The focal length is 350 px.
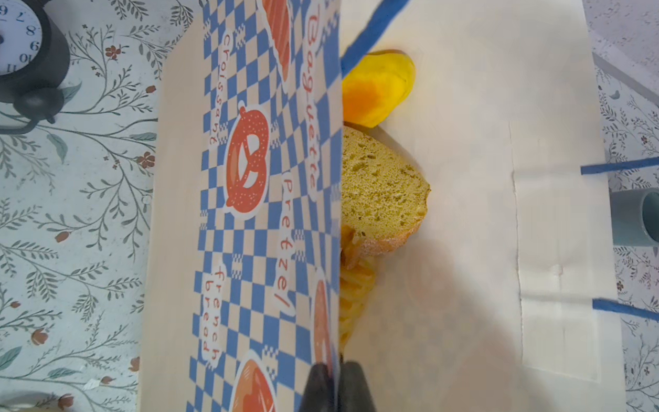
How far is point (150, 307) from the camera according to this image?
29.2 centimetres

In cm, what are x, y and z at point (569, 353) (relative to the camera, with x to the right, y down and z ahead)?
(13.9, 7.9, 20.5)

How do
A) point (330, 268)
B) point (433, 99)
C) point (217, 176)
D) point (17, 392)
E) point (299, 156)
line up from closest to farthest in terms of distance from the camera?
point (330, 268) < point (299, 156) < point (217, 176) < point (433, 99) < point (17, 392)

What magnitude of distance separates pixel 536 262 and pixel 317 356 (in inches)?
7.28

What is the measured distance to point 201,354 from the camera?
0.626 ft

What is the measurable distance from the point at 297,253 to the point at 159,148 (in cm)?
24.1

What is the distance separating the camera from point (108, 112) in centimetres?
34.0

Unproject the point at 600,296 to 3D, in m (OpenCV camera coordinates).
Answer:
(0.155, 0.048, 0.200)

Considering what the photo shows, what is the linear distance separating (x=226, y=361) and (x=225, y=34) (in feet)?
0.50

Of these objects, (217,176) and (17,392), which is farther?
(17,392)

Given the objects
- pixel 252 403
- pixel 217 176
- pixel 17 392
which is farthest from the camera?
pixel 17 392

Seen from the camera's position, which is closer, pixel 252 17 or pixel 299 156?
pixel 299 156

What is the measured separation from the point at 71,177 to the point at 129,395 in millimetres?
193

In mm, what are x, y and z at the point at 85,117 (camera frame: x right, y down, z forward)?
(-229, -79, 334)

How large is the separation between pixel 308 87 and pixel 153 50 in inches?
12.90

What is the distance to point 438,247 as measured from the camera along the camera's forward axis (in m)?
0.27

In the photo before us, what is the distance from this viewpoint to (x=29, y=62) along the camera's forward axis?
0.961 feet

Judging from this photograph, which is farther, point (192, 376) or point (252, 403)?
point (192, 376)

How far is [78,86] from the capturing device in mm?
334

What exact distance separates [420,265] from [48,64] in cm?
35.2

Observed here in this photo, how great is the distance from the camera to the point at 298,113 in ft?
0.37

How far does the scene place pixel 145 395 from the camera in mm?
285

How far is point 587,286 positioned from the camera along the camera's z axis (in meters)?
0.20
